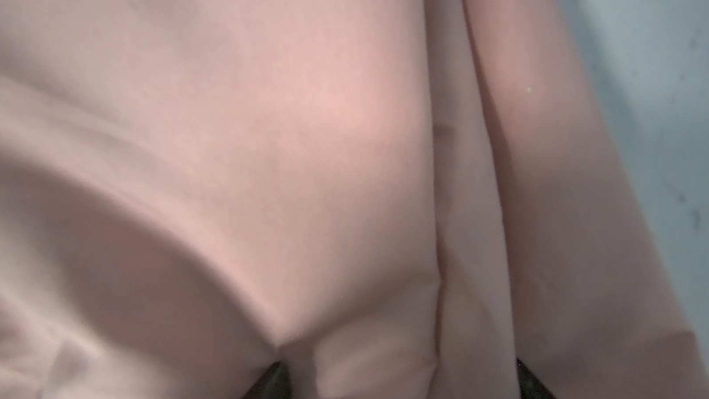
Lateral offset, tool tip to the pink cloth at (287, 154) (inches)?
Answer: left 0.9in
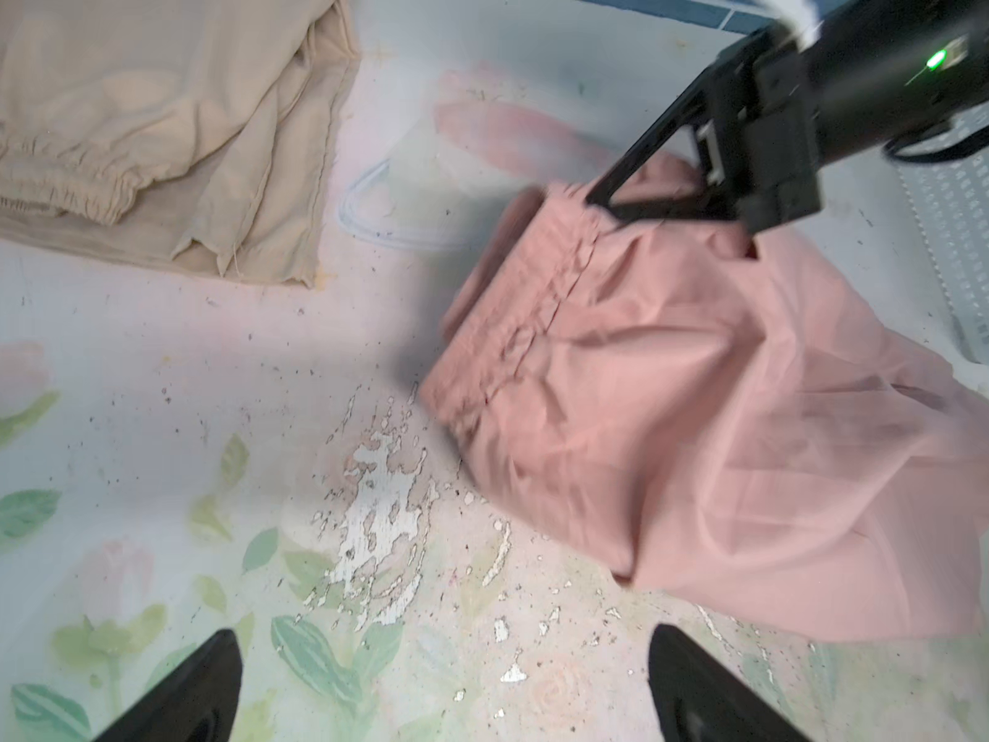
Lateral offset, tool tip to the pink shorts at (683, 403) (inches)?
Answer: right 5.0in
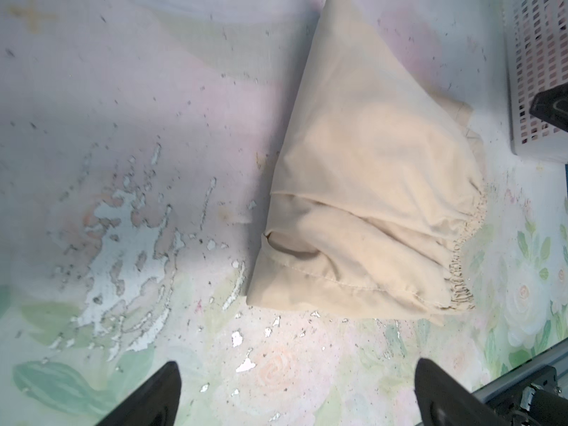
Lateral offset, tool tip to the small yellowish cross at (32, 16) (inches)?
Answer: left 6.6in
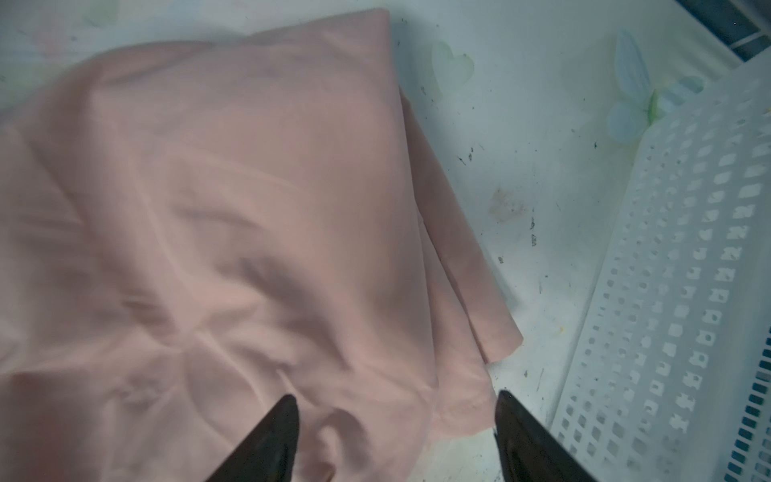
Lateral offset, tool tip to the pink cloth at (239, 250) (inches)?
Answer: left 2.9in
